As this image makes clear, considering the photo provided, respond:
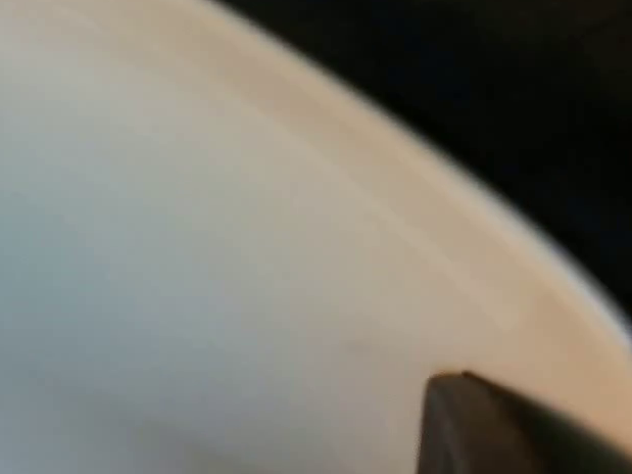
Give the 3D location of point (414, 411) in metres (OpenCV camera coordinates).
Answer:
(0.013, 0.024, 0.130)

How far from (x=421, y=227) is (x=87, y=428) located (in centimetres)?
6.6

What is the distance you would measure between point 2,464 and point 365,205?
0.081 metres

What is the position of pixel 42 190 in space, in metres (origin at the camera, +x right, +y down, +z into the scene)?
(-0.042, -0.007, 0.140)

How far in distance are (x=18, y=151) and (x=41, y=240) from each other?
14 millimetres

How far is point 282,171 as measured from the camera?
12.8 cm

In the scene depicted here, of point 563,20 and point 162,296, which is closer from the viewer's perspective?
point 563,20

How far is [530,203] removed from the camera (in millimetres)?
122

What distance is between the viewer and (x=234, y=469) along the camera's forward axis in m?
0.143

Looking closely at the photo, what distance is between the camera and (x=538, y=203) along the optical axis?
0.121 m

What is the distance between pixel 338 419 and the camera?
135 millimetres

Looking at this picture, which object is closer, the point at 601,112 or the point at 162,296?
the point at 601,112

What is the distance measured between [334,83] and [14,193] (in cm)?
5.4

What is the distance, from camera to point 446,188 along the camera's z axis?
12.5cm

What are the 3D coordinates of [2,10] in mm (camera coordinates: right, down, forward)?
(-47, -34, 134)

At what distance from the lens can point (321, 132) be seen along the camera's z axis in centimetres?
12.6

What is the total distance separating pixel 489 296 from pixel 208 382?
44mm

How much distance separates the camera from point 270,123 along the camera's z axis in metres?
0.127

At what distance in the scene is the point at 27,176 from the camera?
0.459ft

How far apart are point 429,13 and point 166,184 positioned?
0.044 m
